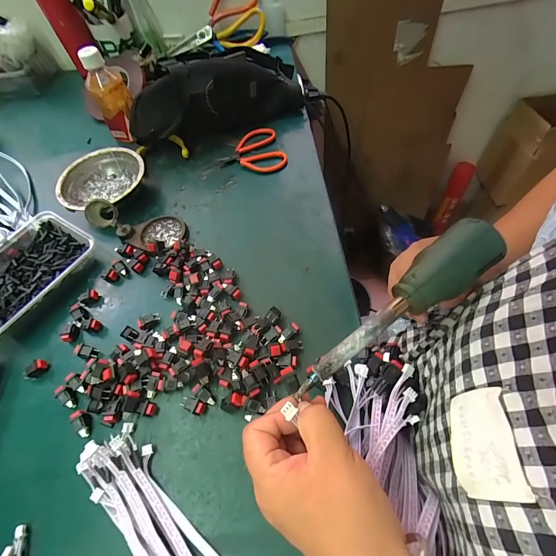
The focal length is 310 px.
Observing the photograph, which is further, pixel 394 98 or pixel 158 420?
pixel 394 98

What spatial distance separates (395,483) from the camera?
25.9 centimetres

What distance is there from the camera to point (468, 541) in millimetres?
182

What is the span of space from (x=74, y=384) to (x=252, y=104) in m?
0.476

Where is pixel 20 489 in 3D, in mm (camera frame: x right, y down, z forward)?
(-238, 196, 286)

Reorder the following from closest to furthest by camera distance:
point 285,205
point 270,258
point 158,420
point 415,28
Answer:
point 158,420
point 270,258
point 285,205
point 415,28

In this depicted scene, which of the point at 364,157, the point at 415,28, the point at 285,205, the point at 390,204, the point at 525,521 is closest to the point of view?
the point at 525,521

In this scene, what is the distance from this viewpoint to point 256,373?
0.301 m

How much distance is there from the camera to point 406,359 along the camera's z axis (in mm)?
322

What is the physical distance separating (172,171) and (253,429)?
1.409 ft

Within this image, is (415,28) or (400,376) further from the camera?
(415,28)

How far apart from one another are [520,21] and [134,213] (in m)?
0.824

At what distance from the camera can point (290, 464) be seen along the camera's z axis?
0.614 feet

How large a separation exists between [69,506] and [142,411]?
9.7 centimetres

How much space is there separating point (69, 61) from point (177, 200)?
1.591ft

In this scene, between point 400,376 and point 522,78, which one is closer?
point 400,376

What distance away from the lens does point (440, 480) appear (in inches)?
8.67

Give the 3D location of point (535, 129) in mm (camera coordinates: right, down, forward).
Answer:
(626, -362, 751)

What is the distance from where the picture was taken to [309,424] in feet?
0.633

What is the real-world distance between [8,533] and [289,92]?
0.634 metres

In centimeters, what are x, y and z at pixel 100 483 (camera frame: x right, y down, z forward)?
(-15.6, 18.1, 27.1)

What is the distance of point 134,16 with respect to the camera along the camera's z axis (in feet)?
1.955

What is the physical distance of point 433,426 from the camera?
0.242m
